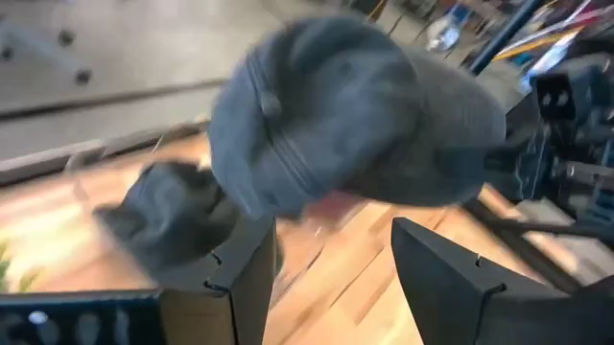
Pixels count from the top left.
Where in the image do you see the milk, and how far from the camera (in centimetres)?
Milk not visible
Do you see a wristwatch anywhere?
No
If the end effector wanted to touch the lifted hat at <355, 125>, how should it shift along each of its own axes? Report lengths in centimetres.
1.9 to the right, 1.8 up, 10.2 forward
